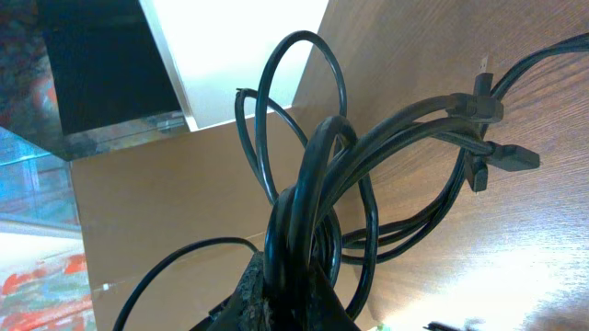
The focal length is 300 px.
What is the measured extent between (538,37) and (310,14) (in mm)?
500

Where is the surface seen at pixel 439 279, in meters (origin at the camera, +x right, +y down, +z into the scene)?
(0.288, 0.225, 0.580)

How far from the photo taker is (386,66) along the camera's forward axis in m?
0.555

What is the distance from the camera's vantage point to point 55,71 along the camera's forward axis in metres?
1.006

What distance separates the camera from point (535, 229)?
367 millimetres

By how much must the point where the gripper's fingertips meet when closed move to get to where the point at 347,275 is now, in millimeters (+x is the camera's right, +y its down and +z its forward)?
(182, 333, 891)

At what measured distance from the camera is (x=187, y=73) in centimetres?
75.1

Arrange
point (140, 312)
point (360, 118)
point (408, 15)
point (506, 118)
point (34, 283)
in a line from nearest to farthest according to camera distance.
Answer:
point (506, 118) → point (408, 15) → point (360, 118) → point (140, 312) → point (34, 283)

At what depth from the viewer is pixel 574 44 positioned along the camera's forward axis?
0.914 feet

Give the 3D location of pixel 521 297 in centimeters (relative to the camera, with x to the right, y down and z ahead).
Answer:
(32.1, 18.7, 41.5)

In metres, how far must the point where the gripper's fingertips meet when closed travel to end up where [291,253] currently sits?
0.021

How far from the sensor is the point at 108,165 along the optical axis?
3.122 ft

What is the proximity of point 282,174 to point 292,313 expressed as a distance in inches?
39.49

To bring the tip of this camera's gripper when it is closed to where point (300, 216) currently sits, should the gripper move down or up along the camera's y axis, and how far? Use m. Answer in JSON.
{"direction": "up", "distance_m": 0.021}

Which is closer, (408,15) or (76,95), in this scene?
(408,15)

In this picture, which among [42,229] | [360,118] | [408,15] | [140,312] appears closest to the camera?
[408,15]

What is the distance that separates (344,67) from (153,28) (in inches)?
16.60

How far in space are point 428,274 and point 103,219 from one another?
2.974 feet

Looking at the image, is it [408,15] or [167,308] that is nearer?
[408,15]

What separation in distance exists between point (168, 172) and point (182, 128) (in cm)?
18.0

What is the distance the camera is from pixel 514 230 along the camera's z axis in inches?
15.51

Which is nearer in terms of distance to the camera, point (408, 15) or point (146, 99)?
point (408, 15)

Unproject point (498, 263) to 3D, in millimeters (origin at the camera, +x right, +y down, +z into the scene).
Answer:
(303, 146, 435)

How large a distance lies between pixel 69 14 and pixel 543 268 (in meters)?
1.477

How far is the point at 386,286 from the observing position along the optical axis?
2.668ft

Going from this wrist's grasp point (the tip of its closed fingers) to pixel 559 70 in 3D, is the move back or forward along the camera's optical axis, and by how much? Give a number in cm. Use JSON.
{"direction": "forward", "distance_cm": 20.3}

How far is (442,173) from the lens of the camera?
19.41 inches
